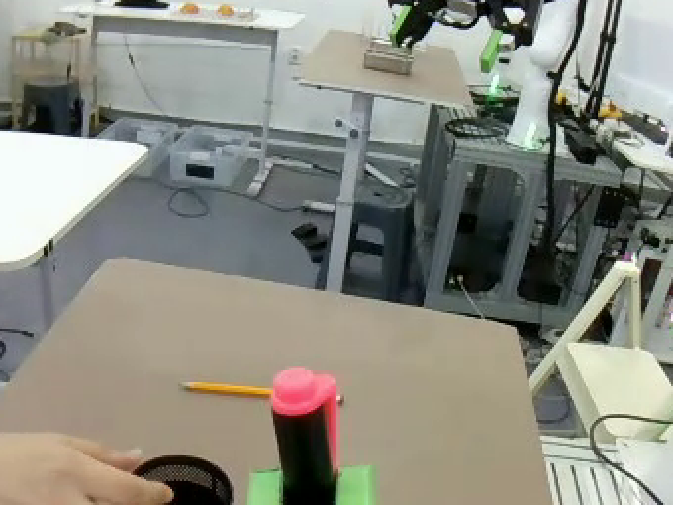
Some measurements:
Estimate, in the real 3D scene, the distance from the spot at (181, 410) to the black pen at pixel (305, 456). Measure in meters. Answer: 0.64 metres
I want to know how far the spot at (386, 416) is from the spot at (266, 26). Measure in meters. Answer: 2.85 metres
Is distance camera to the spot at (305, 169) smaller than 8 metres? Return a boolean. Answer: True
